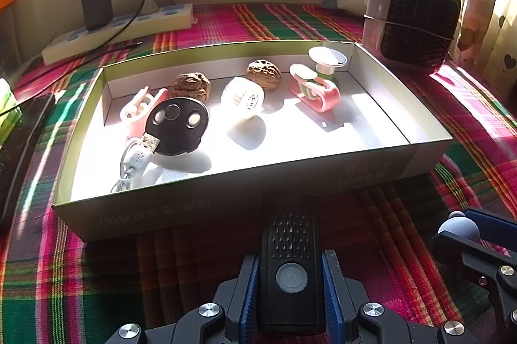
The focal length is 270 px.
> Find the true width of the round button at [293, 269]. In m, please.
0.013m
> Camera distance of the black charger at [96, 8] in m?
0.249m
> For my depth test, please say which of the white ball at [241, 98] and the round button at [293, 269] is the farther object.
The white ball
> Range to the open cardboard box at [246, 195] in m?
0.133m
